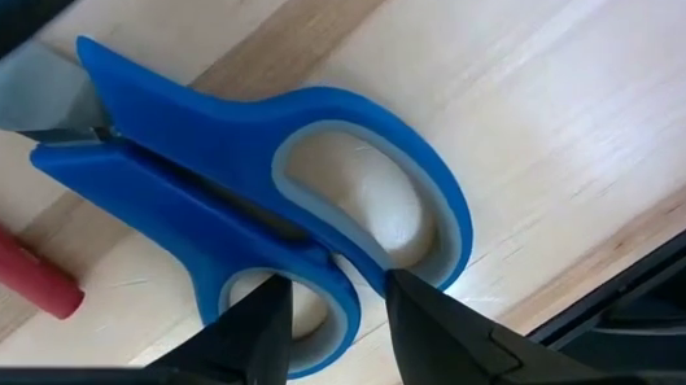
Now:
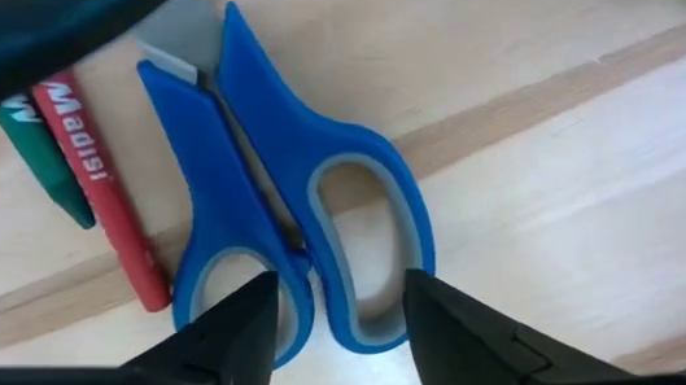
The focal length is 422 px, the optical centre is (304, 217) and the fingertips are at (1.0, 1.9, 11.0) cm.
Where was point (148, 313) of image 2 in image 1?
[61, 320]
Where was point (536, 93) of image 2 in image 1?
out of view
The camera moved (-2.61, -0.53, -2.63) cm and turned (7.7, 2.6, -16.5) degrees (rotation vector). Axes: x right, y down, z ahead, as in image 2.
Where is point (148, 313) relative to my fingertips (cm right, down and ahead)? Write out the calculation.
In image 1: (61, 320)
Lens distortion: small
Without the rotation = (61, 320) rotated by (-7.7, -2.6, 16.5) degrees = (-2, 303)
Disparity in x = -2 - 148 = -150 px
Pixels from centre = -2 - 304 = -306 px
Depth = (focal length * move right - pixels from centre * move ahead) / disparity = (422 * (-2.61) - (-306) * (-2.63)) / (-150) = (-1101.42 - 804.78) / (-150) = -1906.2 / (-150) = 12.7 cm
Right of the camera = (x - centre x) * depth / focal length = (148 - 304) * 12.7 / 422 = -4.7 cm
Down from the camera = (y - centre y) * depth / focal length = (313 - 217) * 12.7 / 422 = 2.9 cm
From the fingertips = (right, down, depth) - fingertips = (-4.7, 2.9, 12.7) - (1.0, 1.9, 11.0) = (-5.7, 1.0, 1.7) cm
Would closing now pinch that exact spot? no
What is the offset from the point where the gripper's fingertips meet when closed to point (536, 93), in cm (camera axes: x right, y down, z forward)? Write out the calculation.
In image 1: out of view, so can't triangulate
Estimated depth: about 10.9 cm
Right of the camera = (x - centre x) * depth / focal length = (536 - 304) * 10.9 / 422 = 6.0 cm
Down from the camera = (y - centre y) * depth / focal length = (93 - 217) * 10.9 / 422 = -3.2 cm
From the fingertips = (right, down, depth) - fingertips = (6.0, -3.2, 10.9) - (1.0, 1.9, 11.0) = (5.0, -5.1, -0.1) cm
Would closing now pinch that exact spot? no
